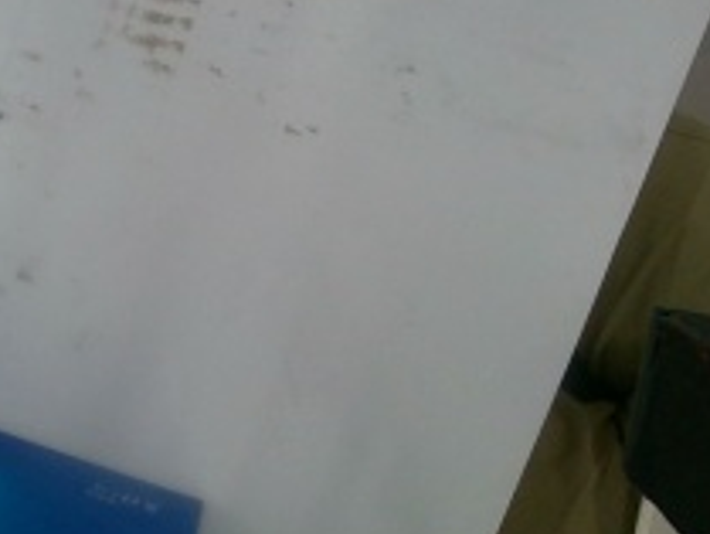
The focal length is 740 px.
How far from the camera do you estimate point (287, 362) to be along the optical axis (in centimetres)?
37.6

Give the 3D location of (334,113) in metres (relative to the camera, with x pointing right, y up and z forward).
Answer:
(-0.012, 0.078, 0.381)

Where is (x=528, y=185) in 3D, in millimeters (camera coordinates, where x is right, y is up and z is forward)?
(85, 41, 398)

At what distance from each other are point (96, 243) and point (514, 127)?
22.0 centimetres

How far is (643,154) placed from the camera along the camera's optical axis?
1.321 ft

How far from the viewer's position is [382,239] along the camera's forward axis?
1.270 feet

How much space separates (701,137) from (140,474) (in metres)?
0.433

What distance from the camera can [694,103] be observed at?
3.625 feet

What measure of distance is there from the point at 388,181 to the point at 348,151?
26mm

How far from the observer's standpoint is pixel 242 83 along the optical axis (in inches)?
14.66

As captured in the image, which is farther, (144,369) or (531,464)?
(531,464)

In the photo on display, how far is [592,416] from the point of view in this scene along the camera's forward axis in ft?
1.790

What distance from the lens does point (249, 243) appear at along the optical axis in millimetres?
375

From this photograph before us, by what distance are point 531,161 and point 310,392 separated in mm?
163

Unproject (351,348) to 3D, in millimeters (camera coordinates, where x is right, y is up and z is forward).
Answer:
(-3, -42, 382)

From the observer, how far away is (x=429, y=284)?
39.0 centimetres

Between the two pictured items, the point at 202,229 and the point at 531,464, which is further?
the point at 531,464

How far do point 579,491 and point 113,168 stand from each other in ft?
1.179

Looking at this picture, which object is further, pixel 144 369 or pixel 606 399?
pixel 606 399

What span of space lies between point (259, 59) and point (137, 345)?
157mm

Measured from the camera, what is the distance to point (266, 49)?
374mm
